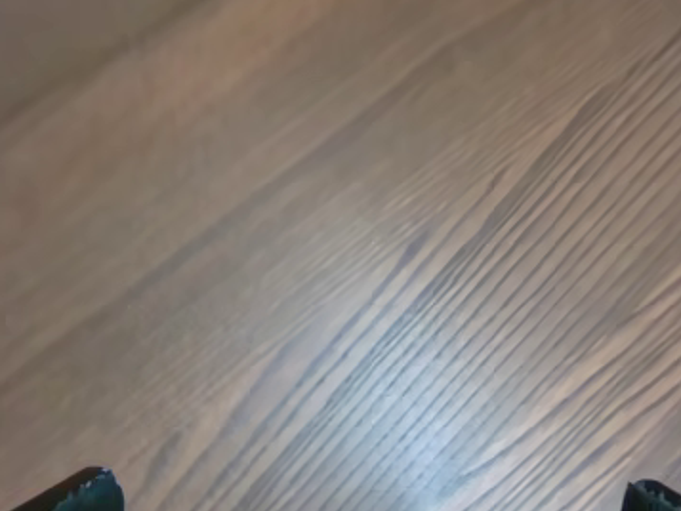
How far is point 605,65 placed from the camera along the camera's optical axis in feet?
1.42

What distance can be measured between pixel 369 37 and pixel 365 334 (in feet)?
0.74

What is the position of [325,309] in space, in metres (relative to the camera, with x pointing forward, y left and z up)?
(0.370, 0.009, -0.033)

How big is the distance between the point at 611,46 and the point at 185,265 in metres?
0.33

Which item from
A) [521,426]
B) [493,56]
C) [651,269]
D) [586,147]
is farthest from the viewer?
[493,56]

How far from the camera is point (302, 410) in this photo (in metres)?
0.34

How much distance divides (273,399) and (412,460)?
0.09 m

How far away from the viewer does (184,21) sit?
0.47 metres

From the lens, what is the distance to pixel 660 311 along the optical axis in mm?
355

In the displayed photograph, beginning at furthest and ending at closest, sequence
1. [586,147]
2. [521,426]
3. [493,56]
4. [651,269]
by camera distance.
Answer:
1. [493,56]
2. [586,147]
3. [651,269]
4. [521,426]

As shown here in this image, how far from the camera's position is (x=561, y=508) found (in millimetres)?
314

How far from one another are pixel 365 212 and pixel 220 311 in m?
0.11

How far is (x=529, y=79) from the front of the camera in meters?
0.43

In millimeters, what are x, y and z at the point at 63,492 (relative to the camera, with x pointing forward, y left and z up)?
(82, 37, -32)

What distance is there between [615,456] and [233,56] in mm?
364

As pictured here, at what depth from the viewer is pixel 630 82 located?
425mm

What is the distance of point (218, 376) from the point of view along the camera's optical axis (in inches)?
14.07

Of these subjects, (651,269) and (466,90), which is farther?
(466,90)

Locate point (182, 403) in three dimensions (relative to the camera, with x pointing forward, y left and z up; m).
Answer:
(0.352, 0.089, -0.084)

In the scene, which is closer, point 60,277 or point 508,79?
point 60,277

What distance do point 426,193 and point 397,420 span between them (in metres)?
0.15

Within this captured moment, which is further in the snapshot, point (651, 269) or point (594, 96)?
point (594, 96)

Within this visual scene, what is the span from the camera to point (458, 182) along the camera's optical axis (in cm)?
40.1
